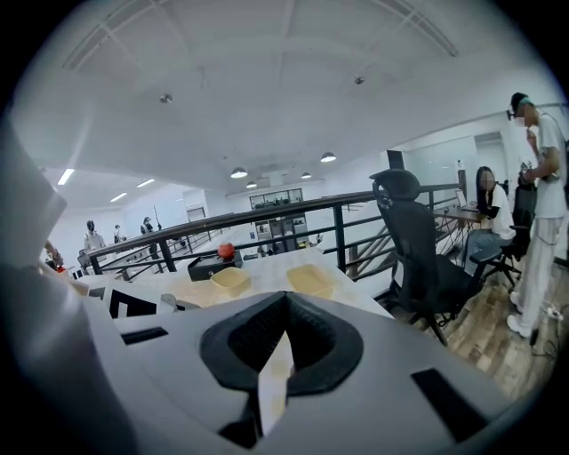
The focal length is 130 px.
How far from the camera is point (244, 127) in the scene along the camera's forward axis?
3.19 meters

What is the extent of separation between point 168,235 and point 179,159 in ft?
10.75

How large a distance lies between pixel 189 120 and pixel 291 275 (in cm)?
384.0

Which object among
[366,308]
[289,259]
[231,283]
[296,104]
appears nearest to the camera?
[366,308]

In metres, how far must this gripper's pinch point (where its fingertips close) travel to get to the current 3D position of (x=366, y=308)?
0.30

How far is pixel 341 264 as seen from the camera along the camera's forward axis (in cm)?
103.8

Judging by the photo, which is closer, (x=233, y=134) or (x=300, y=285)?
(x=300, y=285)

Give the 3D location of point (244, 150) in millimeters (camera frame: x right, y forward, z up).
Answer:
(-1515, 4288, 2684)

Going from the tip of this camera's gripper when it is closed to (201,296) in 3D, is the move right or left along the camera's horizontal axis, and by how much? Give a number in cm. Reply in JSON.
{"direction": "left", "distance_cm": 31.8}

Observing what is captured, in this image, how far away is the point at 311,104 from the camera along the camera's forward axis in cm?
278.8

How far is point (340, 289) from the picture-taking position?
1.232ft

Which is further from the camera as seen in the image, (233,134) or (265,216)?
(233,134)

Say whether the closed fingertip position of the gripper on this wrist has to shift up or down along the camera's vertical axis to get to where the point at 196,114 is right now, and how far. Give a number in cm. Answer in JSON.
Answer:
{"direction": "up", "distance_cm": 253.8}

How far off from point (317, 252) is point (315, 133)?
4829 mm

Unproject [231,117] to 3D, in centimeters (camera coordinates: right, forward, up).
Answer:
(-138.3, 269.0, 272.3)

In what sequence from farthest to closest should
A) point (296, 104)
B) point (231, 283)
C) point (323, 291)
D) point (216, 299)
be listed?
point (296, 104) → point (231, 283) → point (216, 299) → point (323, 291)

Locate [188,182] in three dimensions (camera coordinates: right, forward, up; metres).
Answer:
(-3.043, 3.535, 1.355)

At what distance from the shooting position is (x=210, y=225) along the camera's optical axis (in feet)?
2.80

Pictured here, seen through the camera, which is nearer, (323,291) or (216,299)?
(323,291)

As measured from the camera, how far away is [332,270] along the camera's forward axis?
0.49 meters

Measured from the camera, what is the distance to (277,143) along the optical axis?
4.36m

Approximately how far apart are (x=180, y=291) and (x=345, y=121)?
5260mm

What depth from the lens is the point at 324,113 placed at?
3.13 metres

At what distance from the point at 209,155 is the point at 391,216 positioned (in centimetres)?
520.5

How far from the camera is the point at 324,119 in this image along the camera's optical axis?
3.39m

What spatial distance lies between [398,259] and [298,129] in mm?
4583

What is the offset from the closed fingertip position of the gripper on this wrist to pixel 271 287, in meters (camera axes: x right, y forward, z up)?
(-0.047, 0.344, -0.166)
